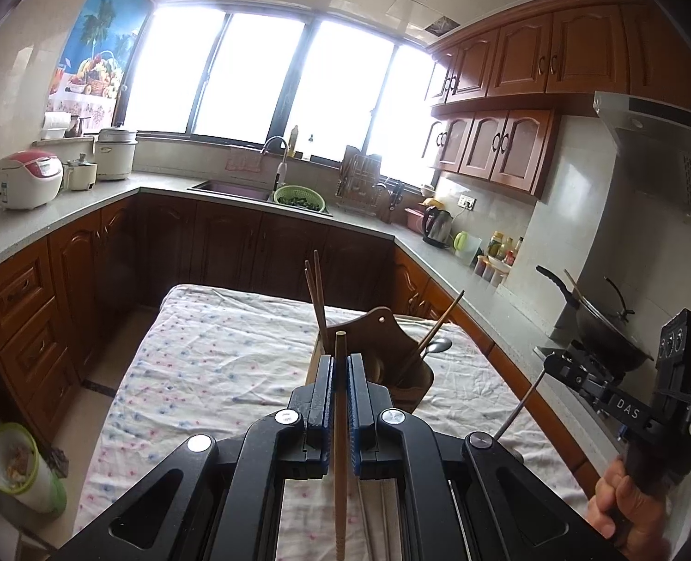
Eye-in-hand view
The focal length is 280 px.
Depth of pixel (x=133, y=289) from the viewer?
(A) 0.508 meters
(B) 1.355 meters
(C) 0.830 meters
(B)
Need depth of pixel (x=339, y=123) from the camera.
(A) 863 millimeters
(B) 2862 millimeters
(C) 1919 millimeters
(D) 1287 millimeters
(C)
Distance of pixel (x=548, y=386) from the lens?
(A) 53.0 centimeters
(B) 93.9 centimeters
(A)
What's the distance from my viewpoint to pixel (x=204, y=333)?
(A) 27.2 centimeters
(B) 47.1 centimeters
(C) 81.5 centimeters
(B)
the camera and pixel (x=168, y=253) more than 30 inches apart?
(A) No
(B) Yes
(B)
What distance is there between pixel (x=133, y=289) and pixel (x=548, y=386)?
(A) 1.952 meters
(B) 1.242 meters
(A)
